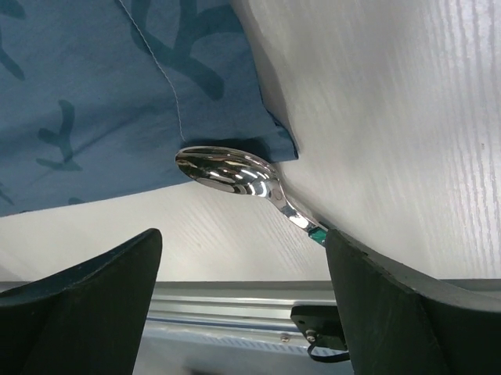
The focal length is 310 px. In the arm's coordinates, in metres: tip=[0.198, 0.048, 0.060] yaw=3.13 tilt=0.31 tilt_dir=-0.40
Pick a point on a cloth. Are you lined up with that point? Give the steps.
Cloth: at (89, 121)
Going straight down, the gripper lands at: (261, 183)
Offset right in the image: about -0.111 m
Offset up in the image: about 0.019 m
Image right, in the arm's axes = (cos(yaw), sin(yaw)) = (cos(3.13), sin(3.13)) = (-1.000, 0.012)
Image up, in the arm's axes = (-sin(yaw), cos(yaw)) = (-0.012, -1.000)
Move = offset right * image right + offset up * image up = -0.111 * (-1.000, 0.012) + 0.019 * (-0.012, -1.000) = (0.111, -0.020) m
Target = tip + move = (0.198, 0.048) + (0.111, -0.020) = (0.309, 0.028) m
Length of the move = sqrt(0.111^2 + (-0.020)^2) = 0.113 m
Lined up (within 0.02 m)? 0.113 >= 0.02, so no
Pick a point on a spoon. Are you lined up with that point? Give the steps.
Spoon: at (221, 168)
Going straight down, the gripper lands at: (261, 183)
Offset right in the image: about -0.022 m
Offset up in the image: about 0.009 m
Image right, in the arm's axes = (cos(yaw), sin(yaw)) = (cos(3.13), sin(3.13)) = (-1.000, 0.012)
Image up, in the arm's axes = (-sin(yaw), cos(yaw)) = (-0.012, -1.000)
Move = offset right * image right + offset up * image up = -0.022 * (-1.000, 0.012) + 0.009 * (-0.012, -1.000) = (0.022, -0.009) m
Target = tip + move = (0.198, 0.048) + (0.022, -0.009) = (0.220, 0.039) m
Length of the move = sqrt(0.022^2 + (-0.009)^2) = 0.024 m
Lined up (within 0.02 m)? 0.024 >= 0.02, so no
